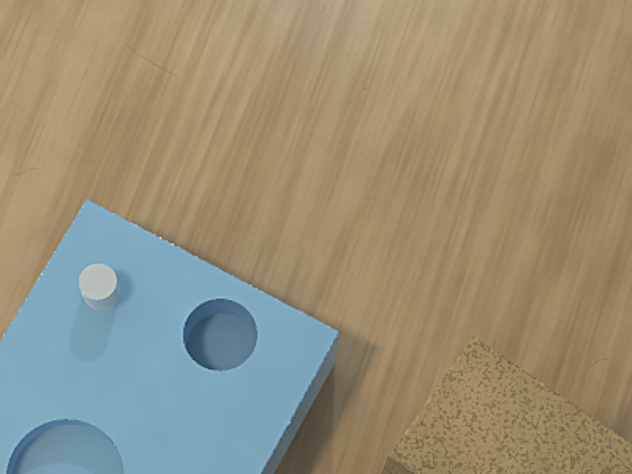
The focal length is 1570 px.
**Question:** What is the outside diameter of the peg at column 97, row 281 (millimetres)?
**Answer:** 17 millimeters

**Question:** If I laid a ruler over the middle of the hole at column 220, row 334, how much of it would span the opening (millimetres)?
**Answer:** 33 millimeters

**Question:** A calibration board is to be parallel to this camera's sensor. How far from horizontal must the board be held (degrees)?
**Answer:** 18 degrees

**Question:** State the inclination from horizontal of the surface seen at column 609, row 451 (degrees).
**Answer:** 0 degrees

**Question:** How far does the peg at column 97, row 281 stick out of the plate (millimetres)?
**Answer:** 18 millimeters

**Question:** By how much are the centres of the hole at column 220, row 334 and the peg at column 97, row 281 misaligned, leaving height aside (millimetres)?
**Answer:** 56 millimeters

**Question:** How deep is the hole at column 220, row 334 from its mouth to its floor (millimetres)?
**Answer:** 25 millimeters

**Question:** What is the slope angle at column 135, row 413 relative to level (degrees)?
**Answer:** 0 degrees

